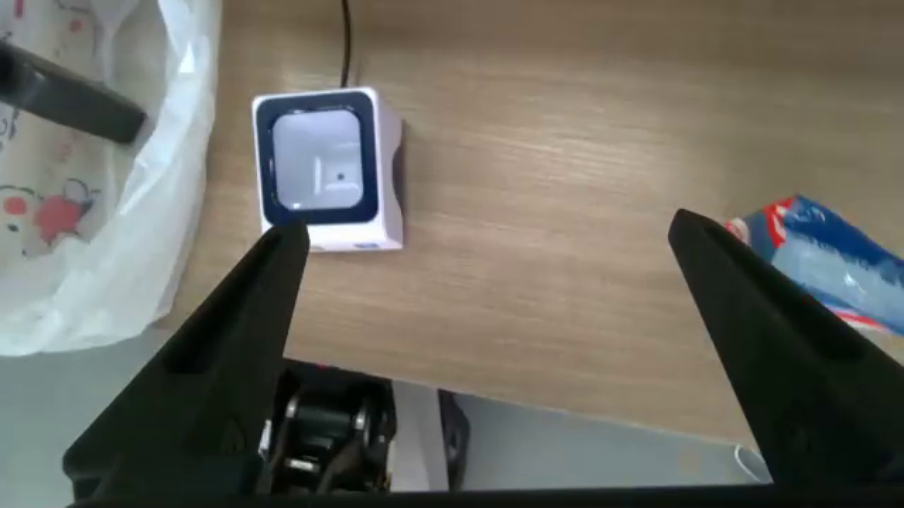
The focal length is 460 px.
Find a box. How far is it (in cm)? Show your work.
Position in the image: (328, 133)
Opposite edges: (326, 90), (332, 250)
Apparent size = sqrt((332 - 326)^2 + (250 - 90)^2) = 160 px
Actual size ≈ 10.8 cm
Distance = focal length * actual size / apparent size = 460 * 10.8 / 160 = 31.1 cm
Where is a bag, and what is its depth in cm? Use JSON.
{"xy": [99, 198], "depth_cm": 40.3}
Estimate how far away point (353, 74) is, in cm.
36.3
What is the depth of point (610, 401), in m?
0.319
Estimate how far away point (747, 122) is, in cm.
32.4
